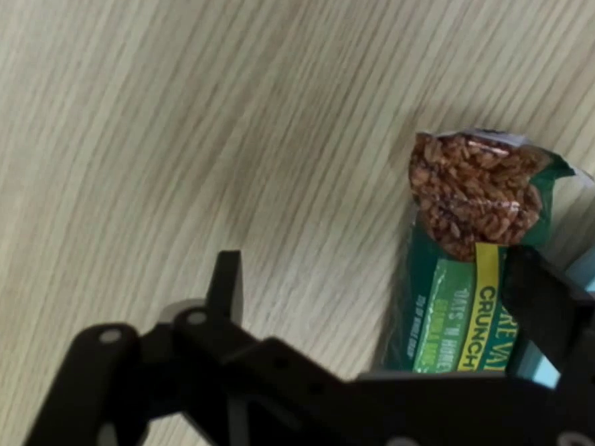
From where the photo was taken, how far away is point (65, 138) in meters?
0.17

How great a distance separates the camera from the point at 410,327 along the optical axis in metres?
0.17

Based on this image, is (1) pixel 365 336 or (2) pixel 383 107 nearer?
(2) pixel 383 107

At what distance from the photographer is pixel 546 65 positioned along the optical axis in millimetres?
166

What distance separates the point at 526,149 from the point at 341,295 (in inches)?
3.23

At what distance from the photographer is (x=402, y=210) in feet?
0.59

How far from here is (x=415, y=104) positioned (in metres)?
0.17

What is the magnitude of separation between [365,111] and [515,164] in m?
0.05

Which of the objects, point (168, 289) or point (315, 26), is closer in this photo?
point (315, 26)

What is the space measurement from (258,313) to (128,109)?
8.9 centimetres

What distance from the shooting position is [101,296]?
18.3cm

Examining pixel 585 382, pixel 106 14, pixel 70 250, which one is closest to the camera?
pixel 585 382

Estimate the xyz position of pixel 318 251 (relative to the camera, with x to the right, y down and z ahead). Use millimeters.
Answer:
(8, 11, 182)

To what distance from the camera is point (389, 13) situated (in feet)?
0.52

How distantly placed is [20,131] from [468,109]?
154 mm

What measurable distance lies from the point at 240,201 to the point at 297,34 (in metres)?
0.06

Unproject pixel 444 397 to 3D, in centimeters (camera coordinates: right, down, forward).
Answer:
(2.6, 3.1, 8.9)

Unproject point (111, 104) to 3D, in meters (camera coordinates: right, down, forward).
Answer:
(-0.063, -0.040, 0.162)

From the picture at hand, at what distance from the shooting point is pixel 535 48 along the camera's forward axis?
0.16 metres

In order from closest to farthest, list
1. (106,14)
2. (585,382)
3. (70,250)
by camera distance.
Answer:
(585,382) → (106,14) → (70,250)

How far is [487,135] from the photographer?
0.15 meters

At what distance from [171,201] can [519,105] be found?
126 millimetres

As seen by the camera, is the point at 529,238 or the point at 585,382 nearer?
the point at 585,382
